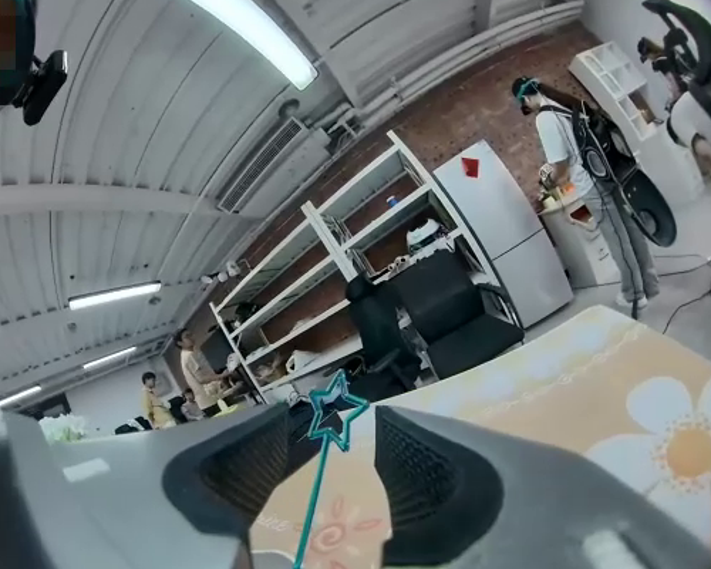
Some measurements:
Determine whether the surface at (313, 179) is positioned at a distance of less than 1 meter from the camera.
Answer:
no
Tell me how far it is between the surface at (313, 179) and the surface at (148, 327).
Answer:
4.64 meters
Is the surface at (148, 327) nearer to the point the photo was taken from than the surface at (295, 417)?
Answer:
no
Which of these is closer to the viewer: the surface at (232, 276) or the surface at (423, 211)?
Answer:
the surface at (423, 211)
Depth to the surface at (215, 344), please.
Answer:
2.99 meters
